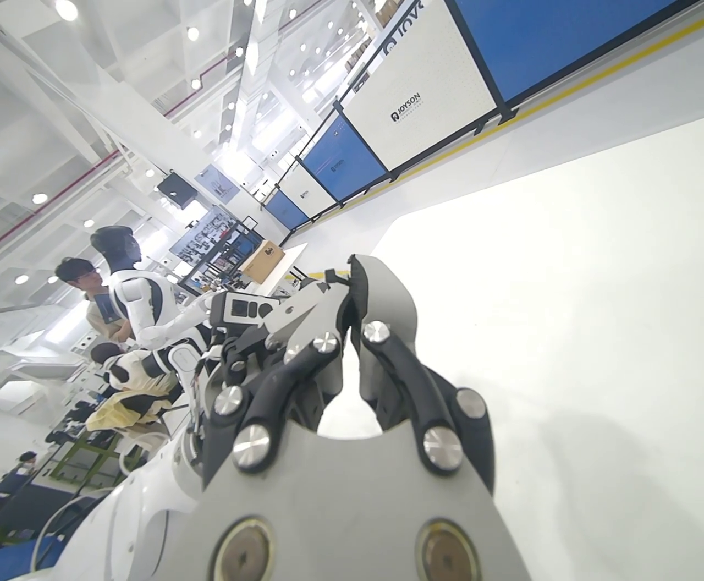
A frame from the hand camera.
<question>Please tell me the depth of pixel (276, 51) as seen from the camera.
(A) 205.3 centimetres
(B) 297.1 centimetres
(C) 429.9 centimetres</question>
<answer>(C)</answer>
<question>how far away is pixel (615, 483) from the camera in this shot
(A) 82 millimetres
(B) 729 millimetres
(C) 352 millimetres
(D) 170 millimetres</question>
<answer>(D)</answer>
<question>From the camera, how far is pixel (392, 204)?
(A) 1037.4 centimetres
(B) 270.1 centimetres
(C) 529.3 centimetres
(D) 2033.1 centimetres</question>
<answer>(B)</answer>
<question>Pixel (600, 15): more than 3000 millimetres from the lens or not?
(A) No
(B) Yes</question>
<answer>(A)</answer>
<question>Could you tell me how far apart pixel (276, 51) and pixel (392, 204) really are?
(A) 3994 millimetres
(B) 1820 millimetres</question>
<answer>(A)</answer>
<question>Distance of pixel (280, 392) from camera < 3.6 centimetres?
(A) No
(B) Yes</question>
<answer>(A)</answer>
